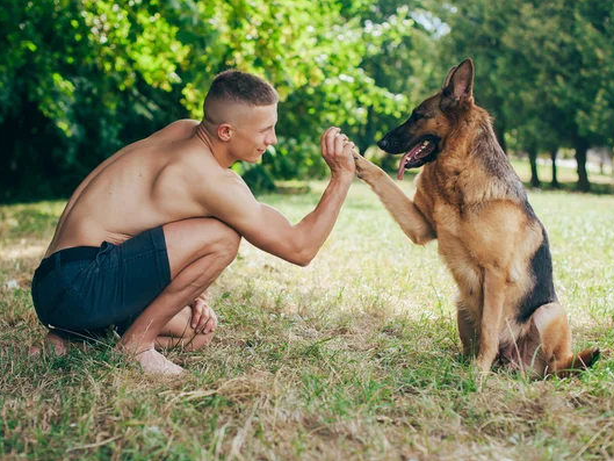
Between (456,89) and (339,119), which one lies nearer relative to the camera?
(456,89)

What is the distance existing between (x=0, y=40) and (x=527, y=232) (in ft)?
28.3

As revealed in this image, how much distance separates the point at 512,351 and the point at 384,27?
13.3 m

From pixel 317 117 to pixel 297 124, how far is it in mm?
772

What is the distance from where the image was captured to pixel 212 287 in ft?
18.2

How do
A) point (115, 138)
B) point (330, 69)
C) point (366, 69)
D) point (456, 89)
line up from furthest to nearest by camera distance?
point (366, 69), point (115, 138), point (330, 69), point (456, 89)

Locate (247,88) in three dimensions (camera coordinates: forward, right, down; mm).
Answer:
(3355, -322, -770)

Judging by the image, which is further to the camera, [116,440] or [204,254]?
[204,254]

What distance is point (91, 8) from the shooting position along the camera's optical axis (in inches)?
371

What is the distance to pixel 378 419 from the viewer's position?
2731 millimetres

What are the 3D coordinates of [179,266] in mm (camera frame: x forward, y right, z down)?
(3337, -691, 195)

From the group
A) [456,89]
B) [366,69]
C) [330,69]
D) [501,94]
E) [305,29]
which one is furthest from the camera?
[366,69]

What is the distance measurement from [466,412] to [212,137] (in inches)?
77.4

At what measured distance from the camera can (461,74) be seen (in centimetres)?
376

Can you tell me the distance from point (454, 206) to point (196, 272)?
1562 mm

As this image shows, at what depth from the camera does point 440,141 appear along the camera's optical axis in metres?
3.87

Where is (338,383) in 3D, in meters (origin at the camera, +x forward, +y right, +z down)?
(3.11, 0.16, 0.77)

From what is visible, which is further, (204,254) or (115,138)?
(115,138)

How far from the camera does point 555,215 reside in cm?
1225

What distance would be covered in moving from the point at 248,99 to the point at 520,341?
2130 mm

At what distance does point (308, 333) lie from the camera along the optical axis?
4137 millimetres

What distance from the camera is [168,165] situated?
130 inches

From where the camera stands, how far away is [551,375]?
3.42 m
